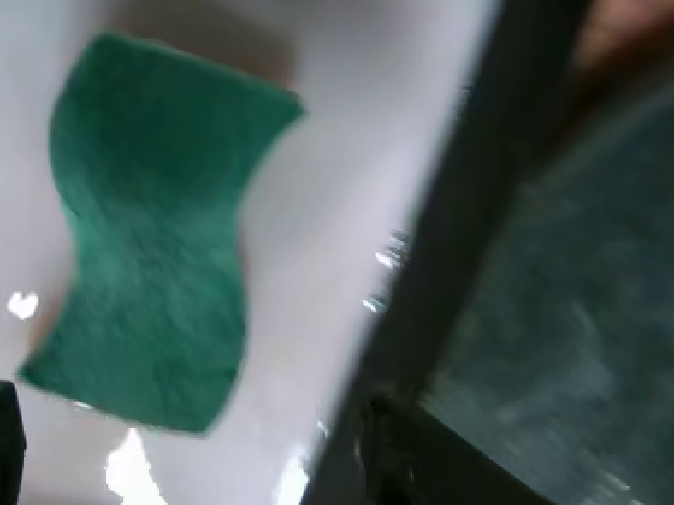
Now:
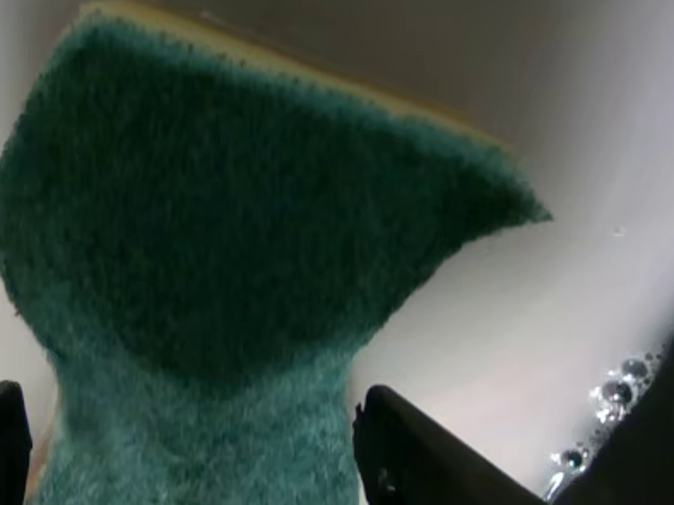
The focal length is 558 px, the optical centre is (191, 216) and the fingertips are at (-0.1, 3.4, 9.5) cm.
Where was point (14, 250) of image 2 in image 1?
[58, 148]
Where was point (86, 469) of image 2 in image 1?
[92, 291]
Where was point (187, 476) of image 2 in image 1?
[150, 265]
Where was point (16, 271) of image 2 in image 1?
[58, 160]
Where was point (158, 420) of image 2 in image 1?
[133, 231]
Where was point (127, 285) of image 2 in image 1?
[117, 161]
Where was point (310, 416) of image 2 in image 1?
[214, 249]
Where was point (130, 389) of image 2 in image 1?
[115, 215]
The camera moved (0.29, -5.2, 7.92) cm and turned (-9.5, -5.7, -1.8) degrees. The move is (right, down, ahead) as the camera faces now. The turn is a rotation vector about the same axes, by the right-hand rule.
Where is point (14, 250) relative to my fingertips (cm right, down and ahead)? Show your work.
Match in image 1: (58, 148)
Lens distortion: small
With the camera's turn undone = (58, 148) rotated by (9.5, 5.7, 1.8) degrees = (116, 50)
Disparity in y = 50 - 250 = -200 px
Pixels from centre = 50 - 216 = -166 px
Depth = (focal length * move down - pixels from centre * move ahead) / disparity = (558 * (-5.2) - (-166) * 7.92) / (-200) = (-2901.6 - (-1314.72)) / (-200) = -1586.88 / (-200) = 7.9 cm
Right of the camera = (x - centre x) * depth / focal length = (14 - 191) * 7.9 / 558 = -2.5 cm
Down from the camera = (y - centre y) * depth / focal length = (250 - 216) * 7.9 / 558 = 0.5 cm
Offset = (right, down, depth) - fingertips = (-2.5, 0.5, 7.9) - (-0.1, 3.4, 9.5) = (-2.4, -2.9, -1.6) cm
Between the fingers? no
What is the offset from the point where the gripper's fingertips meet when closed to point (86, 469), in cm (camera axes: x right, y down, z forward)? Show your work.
Match in image 1: (92, 291)
Lens distortion: small
With the camera's turn undone = (92, 291) rotated by (9.5, 5.7, 1.8) degrees = (148, 195)
Disparity in y = 195 - 469 = -274 px
Pixels from centre = 195 - 216 = -21 px
Depth = (focal length * move down - pixels from centre * move ahead) / disparity = (558 * (-5.2) - (-21) * 7.92) / (-274) = (-2901.6 - (-166.32)) / (-274) = -2735.28 / (-274) = 10.0 cm
Right of the camera = (x - centre x) * depth / focal length = (86 - 191) * 10.0 / 558 = -1.9 cm
Down from the camera = (y - centre y) * depth / focal length = (469 - 216) * 10.0 / 558 = 4.5 cm
Offset = (right, down, depth) - fingertips = (-1.9, 4.5, 10.0) - (-0.1, 3.4, 9.5) = (-1.8, 1.1, 0.5) cm
Between the fingers? maybe
